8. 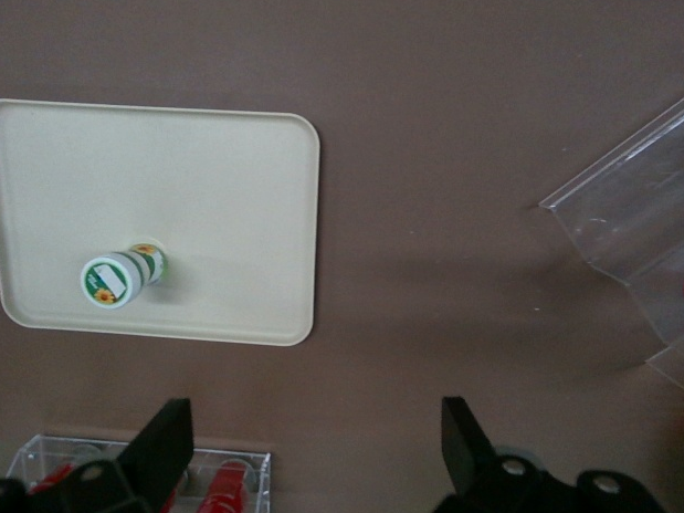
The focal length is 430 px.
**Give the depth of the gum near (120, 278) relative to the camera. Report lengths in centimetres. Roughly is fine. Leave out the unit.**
43

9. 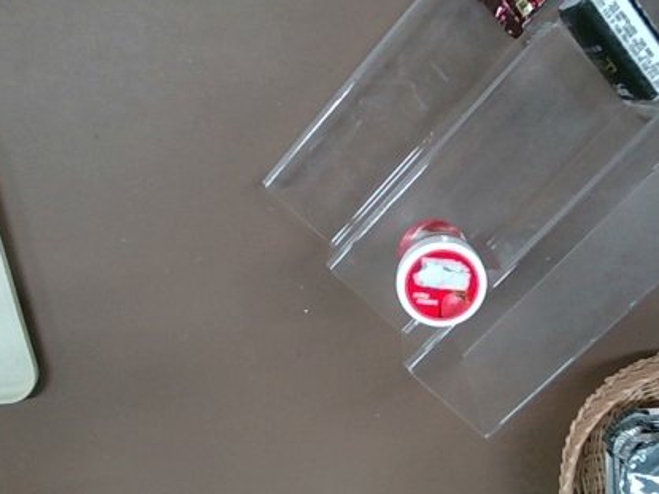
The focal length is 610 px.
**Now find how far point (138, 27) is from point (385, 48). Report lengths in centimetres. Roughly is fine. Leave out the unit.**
20

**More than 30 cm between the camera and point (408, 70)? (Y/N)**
Y

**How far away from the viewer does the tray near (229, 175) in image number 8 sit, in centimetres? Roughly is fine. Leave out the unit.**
48

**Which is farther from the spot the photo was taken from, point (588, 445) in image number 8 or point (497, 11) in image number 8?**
point (588, 445) in image number 8

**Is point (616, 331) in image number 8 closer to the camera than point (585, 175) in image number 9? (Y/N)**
N

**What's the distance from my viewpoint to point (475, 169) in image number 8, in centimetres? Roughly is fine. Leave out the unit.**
47

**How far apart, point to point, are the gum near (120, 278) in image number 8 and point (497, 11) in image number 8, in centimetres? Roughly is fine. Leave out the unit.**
47

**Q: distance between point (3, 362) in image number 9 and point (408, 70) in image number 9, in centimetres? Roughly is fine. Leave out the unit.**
47

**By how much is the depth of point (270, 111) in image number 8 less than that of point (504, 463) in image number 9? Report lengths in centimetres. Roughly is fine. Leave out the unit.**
11

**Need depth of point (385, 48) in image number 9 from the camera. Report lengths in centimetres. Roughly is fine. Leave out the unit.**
50

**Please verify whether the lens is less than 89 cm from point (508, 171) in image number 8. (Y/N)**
Y

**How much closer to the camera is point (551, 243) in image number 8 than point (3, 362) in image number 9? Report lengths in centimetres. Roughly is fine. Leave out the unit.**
12

